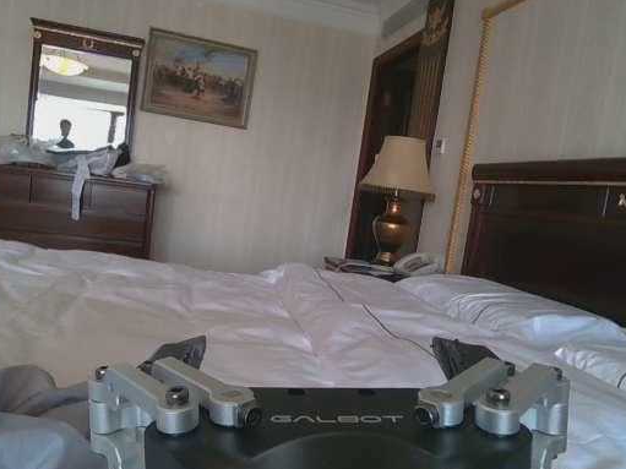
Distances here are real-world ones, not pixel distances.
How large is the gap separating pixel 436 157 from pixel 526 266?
3.464 ft

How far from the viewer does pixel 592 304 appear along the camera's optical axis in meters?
1.66

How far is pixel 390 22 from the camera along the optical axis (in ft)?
12.19

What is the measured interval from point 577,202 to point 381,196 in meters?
2.24

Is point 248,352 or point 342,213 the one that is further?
point 342,213

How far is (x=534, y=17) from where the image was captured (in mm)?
2144

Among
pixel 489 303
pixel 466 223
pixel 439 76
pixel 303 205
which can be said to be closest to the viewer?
pixel 489 303

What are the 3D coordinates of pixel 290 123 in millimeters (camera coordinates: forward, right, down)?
(3877, -180, -900)

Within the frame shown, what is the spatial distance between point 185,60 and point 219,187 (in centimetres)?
99.4

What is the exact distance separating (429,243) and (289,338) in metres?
1.89

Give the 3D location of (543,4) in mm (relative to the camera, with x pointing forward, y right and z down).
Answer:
(2101, 999, -1001)

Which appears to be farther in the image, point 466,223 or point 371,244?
point 371,244

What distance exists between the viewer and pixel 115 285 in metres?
1.32

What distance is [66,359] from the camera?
801 millimetres

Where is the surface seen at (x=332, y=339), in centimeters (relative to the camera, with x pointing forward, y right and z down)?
(102.5, 4.1, 22.5)

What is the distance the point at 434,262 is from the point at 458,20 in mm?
1424

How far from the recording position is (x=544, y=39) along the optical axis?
207.6cm

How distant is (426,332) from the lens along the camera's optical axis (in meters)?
1.08

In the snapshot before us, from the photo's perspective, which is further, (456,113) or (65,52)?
(65,52)

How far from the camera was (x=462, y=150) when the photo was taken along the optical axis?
2586 mm

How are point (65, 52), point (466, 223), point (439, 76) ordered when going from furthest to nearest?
point (65, 52), point (439, 76), point (466, 223)

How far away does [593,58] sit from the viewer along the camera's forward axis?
1.81 meters

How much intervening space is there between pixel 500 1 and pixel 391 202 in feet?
3.78
